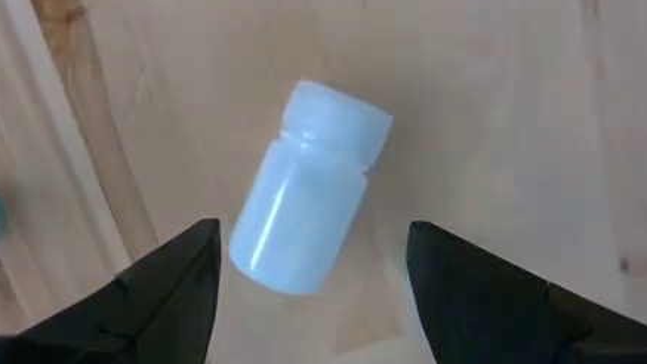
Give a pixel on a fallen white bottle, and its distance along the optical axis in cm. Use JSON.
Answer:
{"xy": [304, 207], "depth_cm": 14.7}

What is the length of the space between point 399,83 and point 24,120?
134mm

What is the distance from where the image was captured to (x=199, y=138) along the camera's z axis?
169mm

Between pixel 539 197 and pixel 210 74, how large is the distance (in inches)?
5.23

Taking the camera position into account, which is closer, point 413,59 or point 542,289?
point 542,289

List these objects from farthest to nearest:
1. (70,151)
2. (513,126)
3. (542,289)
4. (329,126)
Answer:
(513,126) → (70,151) → (329,126) → (542,289)

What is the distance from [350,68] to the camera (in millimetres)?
170

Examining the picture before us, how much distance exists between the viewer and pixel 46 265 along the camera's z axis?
17.3 centimetres

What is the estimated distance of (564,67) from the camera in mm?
181

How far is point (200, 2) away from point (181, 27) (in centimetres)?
1.1

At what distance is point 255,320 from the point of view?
190 millimetres

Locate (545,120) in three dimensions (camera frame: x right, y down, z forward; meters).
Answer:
(0.082, -0.023, 0.185)

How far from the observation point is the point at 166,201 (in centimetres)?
17.3

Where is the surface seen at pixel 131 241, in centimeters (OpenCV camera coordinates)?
(-7.2, 2.3, 17.5)

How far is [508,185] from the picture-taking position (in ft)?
0.623

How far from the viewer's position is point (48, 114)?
0.159 metres

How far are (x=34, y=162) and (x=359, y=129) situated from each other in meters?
0.116

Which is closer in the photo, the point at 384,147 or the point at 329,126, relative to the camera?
the point at 329,126
